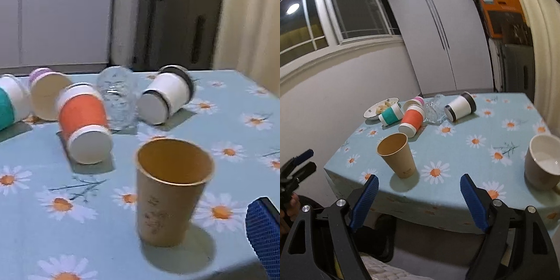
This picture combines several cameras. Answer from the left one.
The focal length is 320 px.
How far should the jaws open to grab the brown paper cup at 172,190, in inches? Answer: 2.2 in
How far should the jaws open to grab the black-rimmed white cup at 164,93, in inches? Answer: 2.4 in
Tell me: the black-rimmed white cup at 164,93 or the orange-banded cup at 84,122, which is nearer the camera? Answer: the orange-banded cup
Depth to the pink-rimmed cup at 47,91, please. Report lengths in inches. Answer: 18.5 in
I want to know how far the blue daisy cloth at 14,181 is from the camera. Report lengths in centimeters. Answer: 35.5 cm
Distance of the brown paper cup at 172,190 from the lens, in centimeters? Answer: 24.4 cm
